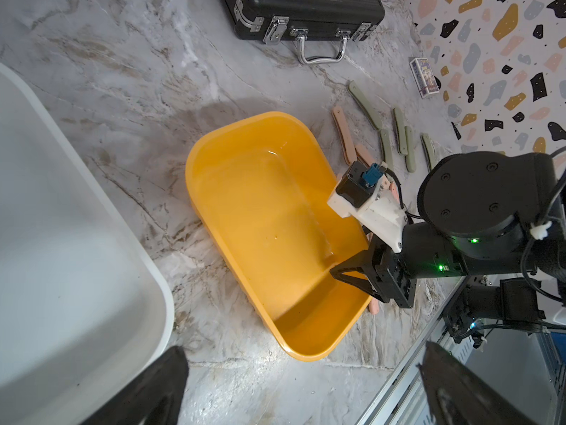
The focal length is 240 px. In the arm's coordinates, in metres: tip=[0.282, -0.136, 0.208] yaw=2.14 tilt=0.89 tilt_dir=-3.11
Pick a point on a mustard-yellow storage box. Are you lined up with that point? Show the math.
Mustard-yellow storage box: pixel (262, 206)
Spot straight below the gripper: (207, 314)
Error right in the image ≈ 0.054 m
Error up in the image ≈ 0.120 m
Image right, in the arm's axes = (cos(yaw), sin(yaw)) = (cos(2.14), sin(2.14)) = (-0.539, 0.842)
Image up, in the arm's axes = (-sin(yaw), cos(yaw)) = (-0.842, -0.539)
Move = error right * image right + error up * image up = 0.054 * (-0.539, 0.842) + 0.120 * (-0.842, -0.539) = (-0.130, -0.019) m
Goal = tip + move = (0.282, -0.136) + (-0.130, -0.019) = (0.152, -0.155) m
Distance to move = sqrt((-0.130)^2 + (-0.019)^2) = 0.131 m
Lined up (within 0.02 m)? 0.131 >= 0.02, so no
